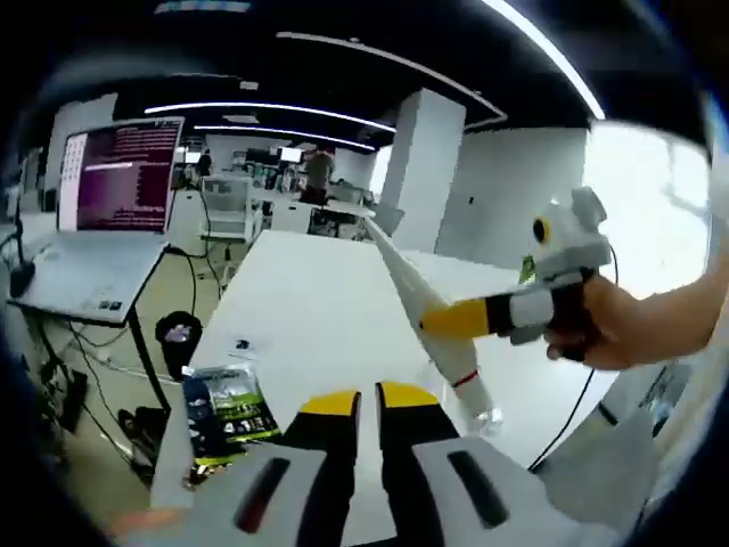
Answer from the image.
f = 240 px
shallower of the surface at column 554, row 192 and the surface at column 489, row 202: The surface at column 554, row 192.
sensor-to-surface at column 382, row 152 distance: 5.33 meters.
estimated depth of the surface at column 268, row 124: 4.25 meters.
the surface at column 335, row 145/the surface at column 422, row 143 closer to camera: The surface at column 422, row 143.
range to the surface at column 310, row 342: 0.47 meters.
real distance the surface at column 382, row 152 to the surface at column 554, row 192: 4.17 meters.
